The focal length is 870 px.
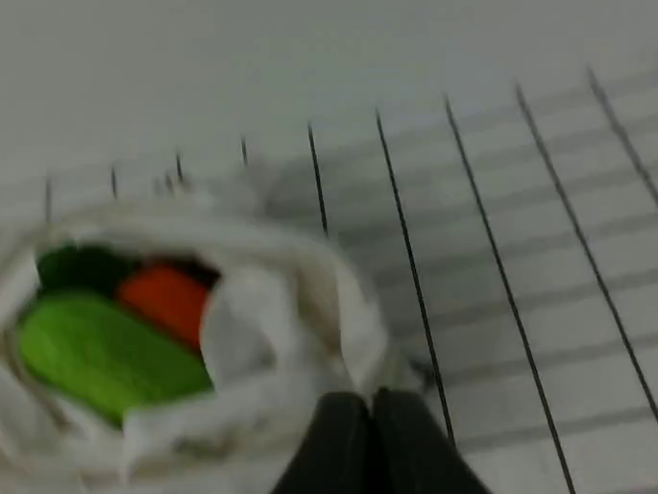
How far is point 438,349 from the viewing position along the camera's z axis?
1.521 feet

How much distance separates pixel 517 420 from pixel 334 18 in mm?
257

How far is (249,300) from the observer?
414 millimetres

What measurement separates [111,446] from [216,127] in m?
0.277

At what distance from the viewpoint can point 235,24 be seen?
0.520 meters

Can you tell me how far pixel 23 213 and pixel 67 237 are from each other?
0.594 ft

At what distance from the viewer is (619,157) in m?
0.526

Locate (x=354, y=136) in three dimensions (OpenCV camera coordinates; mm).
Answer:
(17, -74, 582)

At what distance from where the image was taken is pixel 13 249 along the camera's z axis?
42.4 cm

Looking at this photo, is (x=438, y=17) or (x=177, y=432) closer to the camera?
(x=177, y=432)

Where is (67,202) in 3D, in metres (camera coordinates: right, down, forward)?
(-0.174, -0.030, 0.580)

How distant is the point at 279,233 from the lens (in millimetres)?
422

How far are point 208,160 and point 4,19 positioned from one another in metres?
0.156

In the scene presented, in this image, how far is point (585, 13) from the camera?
1.767 feet

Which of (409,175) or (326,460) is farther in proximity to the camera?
(409,175)

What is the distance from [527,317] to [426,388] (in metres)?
0.068

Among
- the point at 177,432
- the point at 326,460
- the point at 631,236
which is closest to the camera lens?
the point at 326,460

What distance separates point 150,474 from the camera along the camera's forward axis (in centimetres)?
35.6

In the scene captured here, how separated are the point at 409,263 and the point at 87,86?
234 mm

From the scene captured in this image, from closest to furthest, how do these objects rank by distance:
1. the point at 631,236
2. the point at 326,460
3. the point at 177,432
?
the point at 326,460, the point at 177,432, the point at 631,236

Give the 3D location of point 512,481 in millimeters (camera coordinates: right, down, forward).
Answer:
(85, 109, 411)

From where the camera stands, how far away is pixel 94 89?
0.555m
